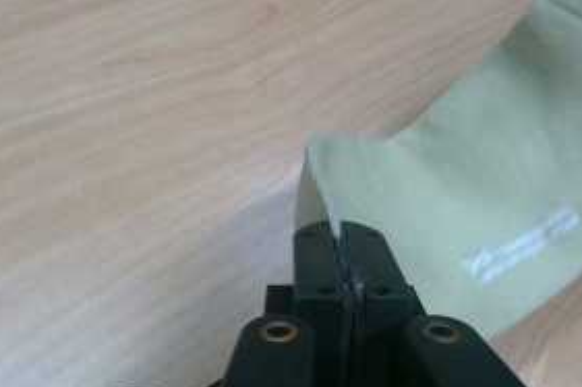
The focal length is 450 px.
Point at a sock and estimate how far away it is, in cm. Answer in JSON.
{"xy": [500, 189], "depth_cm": 16.6}
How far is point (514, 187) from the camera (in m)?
0.17
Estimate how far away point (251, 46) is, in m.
0.23
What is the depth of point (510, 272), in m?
0.16
